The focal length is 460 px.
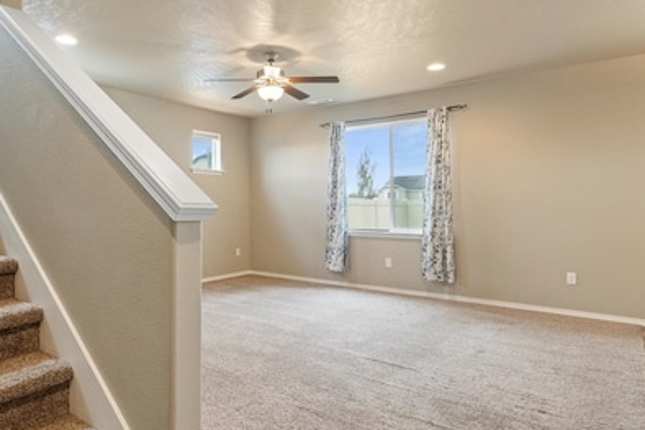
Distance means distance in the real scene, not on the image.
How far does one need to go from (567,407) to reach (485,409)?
0.48 m

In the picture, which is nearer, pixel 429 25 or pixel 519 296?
pixel 429 25

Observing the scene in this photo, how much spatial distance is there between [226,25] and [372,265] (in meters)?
3.81

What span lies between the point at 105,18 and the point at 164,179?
2.72 m

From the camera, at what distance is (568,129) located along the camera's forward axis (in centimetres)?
513

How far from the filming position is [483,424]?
254 cm

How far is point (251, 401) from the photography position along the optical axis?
8.47 feet

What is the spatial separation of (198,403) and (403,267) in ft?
16.3

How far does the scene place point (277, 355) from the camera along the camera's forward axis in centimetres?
340

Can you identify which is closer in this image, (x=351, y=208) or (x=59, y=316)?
(x=59, y=316)

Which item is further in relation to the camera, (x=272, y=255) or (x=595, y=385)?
(x=272, y=255)

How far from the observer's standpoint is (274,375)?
9.84 feet

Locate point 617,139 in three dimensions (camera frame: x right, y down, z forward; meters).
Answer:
(2.74, -0.71, 4.93)

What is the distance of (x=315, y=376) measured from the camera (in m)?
3.03

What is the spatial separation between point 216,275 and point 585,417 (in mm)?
4862

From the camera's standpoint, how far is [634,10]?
371cm

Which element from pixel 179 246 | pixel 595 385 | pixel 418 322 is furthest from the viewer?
pixel 418 322

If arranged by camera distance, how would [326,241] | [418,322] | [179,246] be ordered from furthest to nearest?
[326,241] > [418,322] > [179,246]

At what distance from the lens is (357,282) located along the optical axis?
6413mm

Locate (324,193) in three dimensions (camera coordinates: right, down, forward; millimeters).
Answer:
(-16, -300, 6653)

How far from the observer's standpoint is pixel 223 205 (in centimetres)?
669

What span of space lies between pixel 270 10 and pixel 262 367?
2.54 meters

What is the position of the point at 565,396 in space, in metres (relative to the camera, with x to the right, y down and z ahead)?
(1.40, 1.08, 3.00)
